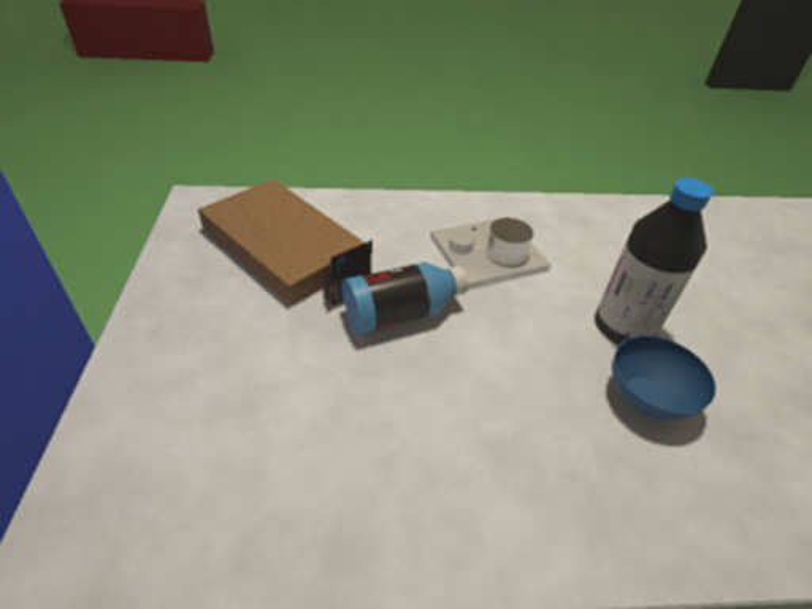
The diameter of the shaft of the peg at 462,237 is 0.03 metres.
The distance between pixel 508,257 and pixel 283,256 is 0.25 metres.
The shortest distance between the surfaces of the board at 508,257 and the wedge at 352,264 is 0.10 metres.
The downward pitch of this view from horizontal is 44°.
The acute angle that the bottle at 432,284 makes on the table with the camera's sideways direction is 23°.
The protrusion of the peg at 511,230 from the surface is 0.03 metres.
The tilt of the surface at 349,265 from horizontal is 90°.
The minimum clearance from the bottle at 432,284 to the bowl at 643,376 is 0.15 metres.
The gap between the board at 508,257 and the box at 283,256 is 0.09 metres.
